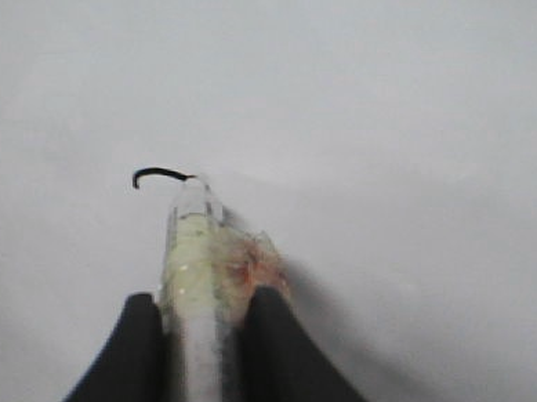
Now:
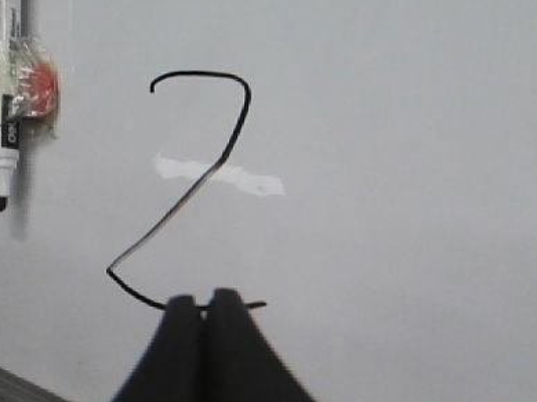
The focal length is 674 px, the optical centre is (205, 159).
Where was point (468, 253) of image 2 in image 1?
out of view
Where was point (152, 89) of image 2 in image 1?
[137, 180]
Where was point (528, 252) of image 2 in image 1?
out of view
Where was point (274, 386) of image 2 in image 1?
on the gripper
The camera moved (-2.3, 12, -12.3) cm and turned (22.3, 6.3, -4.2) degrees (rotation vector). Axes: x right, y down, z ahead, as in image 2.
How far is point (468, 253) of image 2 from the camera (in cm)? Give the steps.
In image 1: out of view, so can't triangulate
Depth by eye ≈ 23.3 cm
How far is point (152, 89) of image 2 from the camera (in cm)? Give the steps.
In image 1: (137, 180)
Lens distortion: small
Corrected for the turn = (137, 180) rotated by (-22.3, -6.3, 4.2) degrees = (38, 455)
Parallax in y = 455 − 89 = 366 px
Pixels from centre = 455 − 159 = 296 px
Depth = (focal length × move down − pixels from centre × move ahead) ÷ parallax = (674 × 12 − 296 × (-12.3)) ÷ 366 = (8088 − (-3640.8)) ÷ 366 = 11728.8 ÷ 366 = 32.0 cm
